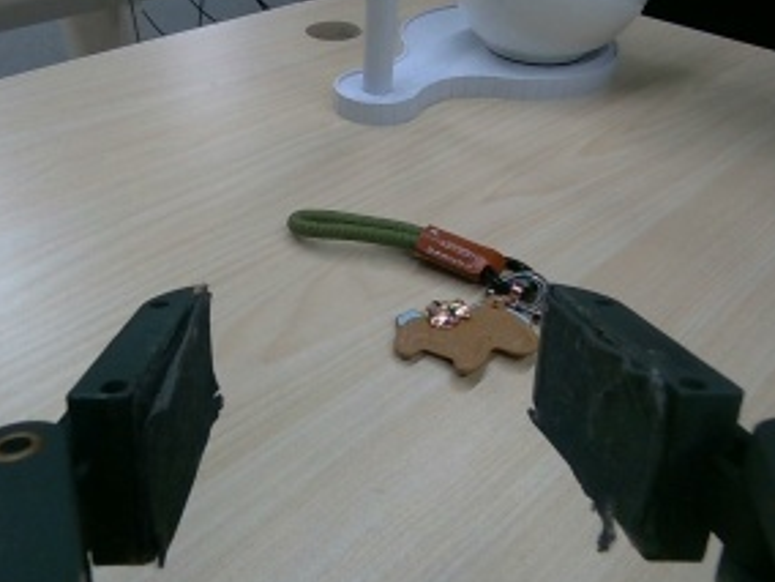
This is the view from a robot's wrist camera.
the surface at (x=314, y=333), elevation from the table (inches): 0.0
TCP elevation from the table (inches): 3.8
